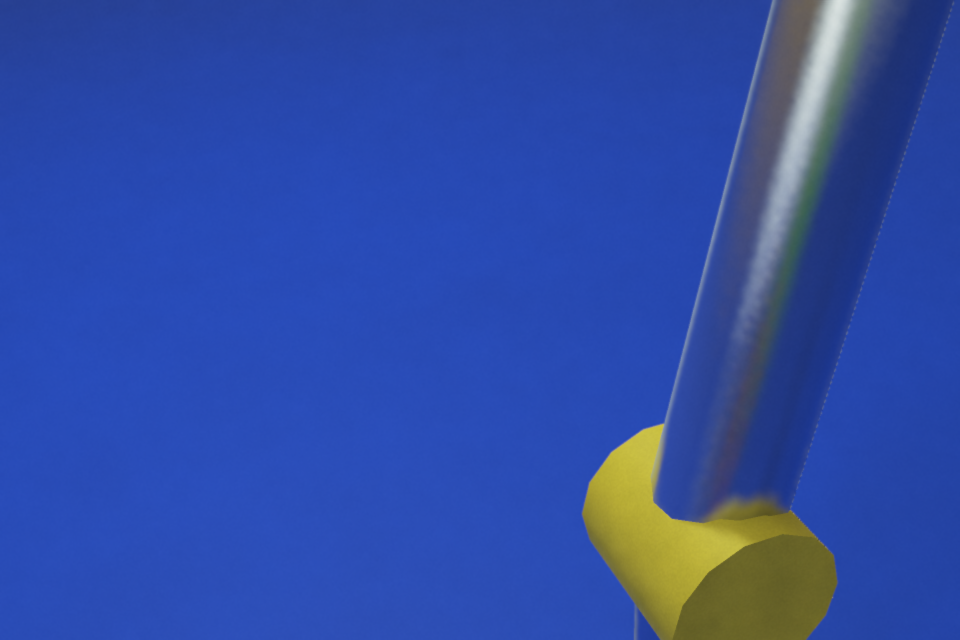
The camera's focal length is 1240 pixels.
[INFO] pixel column 310, row 551 depth estimate: 60.2 cm
[INFO] pixel column 466, row 131 distance from viewpoint: 102.5 cm
[INFO] pixel column 629, row 609 or pixel column 805, row 595 in front: pixel column 805, row 595
[INFO] measured depth of pixel column 647, row 537: 38.2 cm
